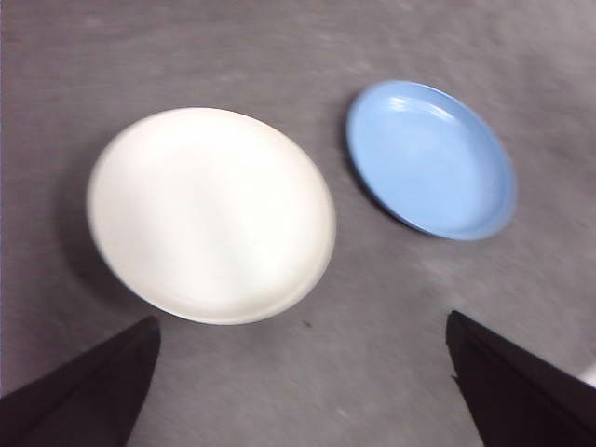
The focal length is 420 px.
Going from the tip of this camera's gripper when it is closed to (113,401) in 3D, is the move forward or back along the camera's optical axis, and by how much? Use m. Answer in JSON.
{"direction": "back", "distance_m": 0.025}

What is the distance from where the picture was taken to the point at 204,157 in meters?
0.40

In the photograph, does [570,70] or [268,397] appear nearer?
[268,397]

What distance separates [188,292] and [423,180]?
284 mm

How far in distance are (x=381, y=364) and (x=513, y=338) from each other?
0.15m

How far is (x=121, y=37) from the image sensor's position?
437mm

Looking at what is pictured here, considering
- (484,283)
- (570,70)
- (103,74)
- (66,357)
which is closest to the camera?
(66,357)

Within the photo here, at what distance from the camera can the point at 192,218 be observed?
0.38 metres

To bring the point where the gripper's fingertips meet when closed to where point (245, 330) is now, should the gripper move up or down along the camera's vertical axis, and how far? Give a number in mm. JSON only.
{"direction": "down", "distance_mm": 58}

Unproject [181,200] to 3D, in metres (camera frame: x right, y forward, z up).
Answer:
(-0.111, 0.379, 0.021)

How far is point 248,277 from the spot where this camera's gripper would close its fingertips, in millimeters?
248

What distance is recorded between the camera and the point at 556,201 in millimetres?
539

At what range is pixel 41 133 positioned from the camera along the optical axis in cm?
36.8

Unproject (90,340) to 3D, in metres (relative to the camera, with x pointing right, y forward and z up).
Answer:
(-0.157, 0.312, -0.085)

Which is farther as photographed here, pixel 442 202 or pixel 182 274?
pixel 442 202

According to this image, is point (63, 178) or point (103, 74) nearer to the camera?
point (63, 178)

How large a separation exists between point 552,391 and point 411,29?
0.61 metres

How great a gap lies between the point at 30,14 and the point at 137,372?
453 millimetres

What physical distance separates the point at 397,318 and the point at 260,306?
0.13m

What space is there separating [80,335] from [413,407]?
0.27 meters

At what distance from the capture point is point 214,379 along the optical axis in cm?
32.6

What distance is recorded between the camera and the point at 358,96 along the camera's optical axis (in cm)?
50.9

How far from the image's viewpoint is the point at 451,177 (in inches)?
19.41

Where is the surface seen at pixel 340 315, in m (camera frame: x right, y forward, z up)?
(0.032, 0.380, -0.082)

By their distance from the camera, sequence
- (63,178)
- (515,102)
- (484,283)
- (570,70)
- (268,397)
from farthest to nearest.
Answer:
(570,70) → (515,102) → (484,283) → (63,178) → (268,397)

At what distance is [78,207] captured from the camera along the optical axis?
352 mm

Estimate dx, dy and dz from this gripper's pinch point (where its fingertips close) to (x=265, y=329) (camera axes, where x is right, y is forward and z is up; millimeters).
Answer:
(-34, 232, -59)
